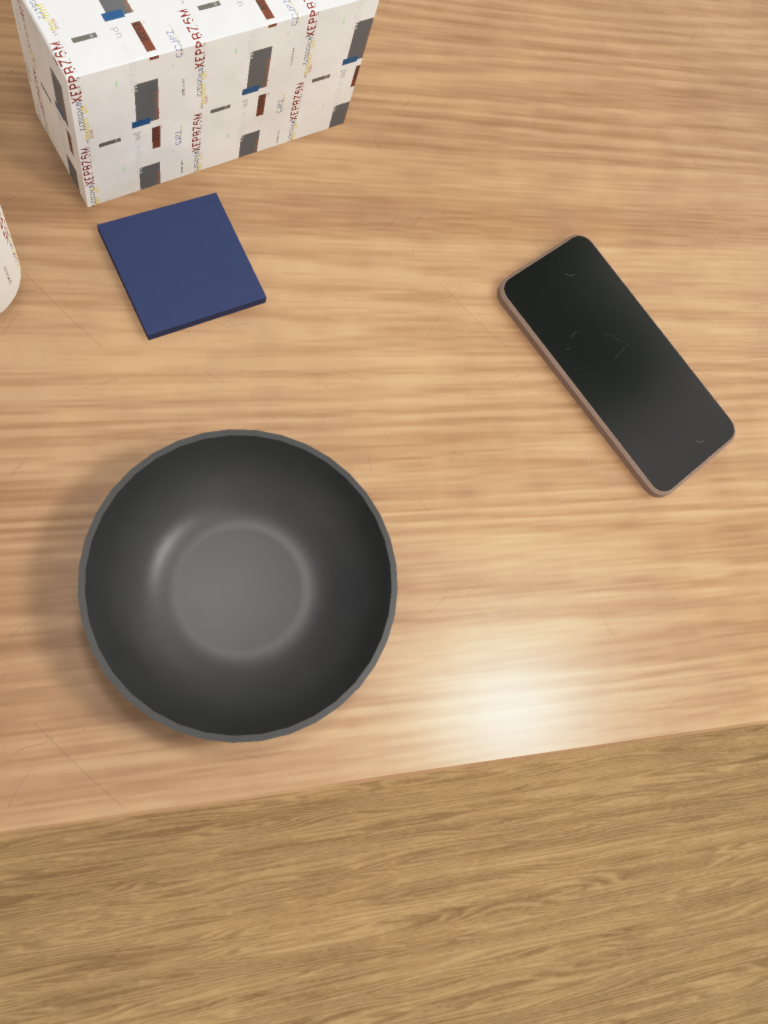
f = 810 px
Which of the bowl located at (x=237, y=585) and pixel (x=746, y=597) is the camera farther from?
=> Pixel (x=746, y=597)
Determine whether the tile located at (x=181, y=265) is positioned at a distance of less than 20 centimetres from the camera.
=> No
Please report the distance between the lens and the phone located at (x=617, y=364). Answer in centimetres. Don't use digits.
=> Forty-eight centimetres
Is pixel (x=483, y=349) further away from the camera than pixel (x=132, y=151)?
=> Yes
